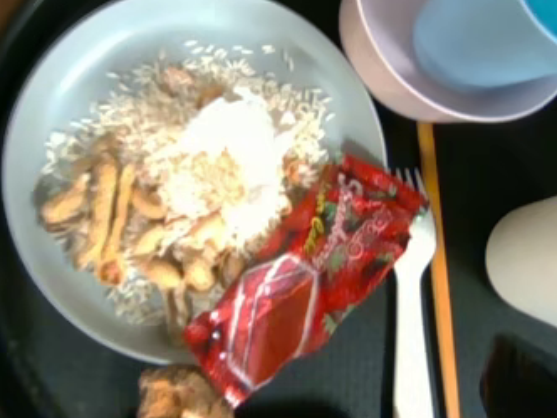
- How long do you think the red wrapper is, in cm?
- approximately 12.9 cm
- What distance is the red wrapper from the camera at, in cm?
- approximately 25.5 cm
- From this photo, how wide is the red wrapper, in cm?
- approximately 5.0 cm
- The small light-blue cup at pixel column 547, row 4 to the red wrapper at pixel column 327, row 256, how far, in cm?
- approximately 15.9 cm
